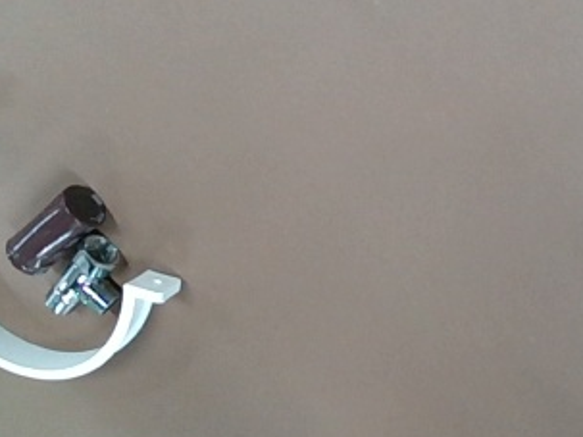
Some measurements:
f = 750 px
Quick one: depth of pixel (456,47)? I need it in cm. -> 36.8 cm
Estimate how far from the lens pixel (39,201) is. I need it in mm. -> 488 mm
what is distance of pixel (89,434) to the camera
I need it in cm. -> 54.0 cm
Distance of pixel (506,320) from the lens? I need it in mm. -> 406 mm
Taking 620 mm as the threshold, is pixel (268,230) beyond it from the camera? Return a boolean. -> False
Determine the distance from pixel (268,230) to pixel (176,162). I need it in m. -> 0.066 m
